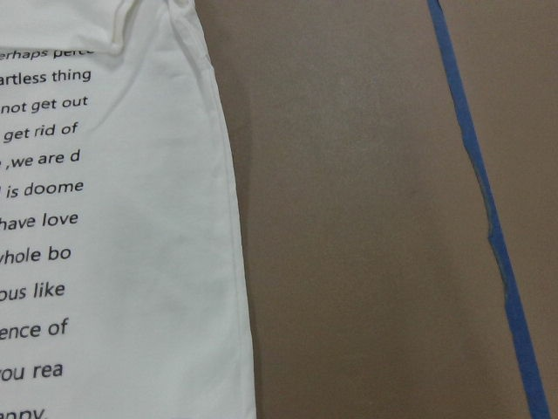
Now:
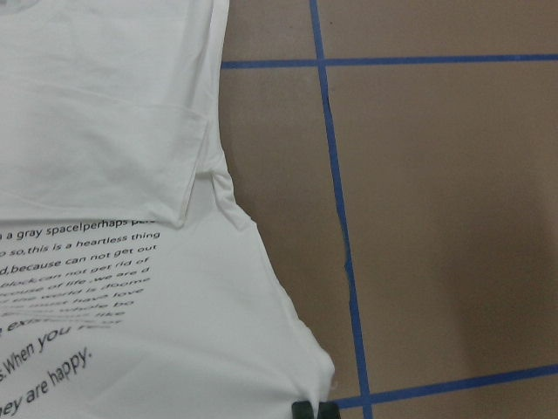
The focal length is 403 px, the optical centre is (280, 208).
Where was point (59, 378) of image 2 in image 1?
out of view
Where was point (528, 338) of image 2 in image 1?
out of view
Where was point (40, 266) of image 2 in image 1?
out of view
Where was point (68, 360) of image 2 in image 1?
out of view
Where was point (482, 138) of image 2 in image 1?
out of view
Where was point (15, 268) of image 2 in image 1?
out of view
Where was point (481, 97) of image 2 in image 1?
out of view
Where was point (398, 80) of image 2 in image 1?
out of view
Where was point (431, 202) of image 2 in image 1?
out of view
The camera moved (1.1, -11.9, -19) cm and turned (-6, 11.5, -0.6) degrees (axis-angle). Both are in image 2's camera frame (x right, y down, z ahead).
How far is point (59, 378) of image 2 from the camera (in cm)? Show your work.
Same point in image 1: out of view, so can't triangulate
Estimated depth ≈ 33.7 cm
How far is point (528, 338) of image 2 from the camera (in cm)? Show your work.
Same point in image 1: out of view, so can't triangulate
Estimated depth ≈ 45.3 cm
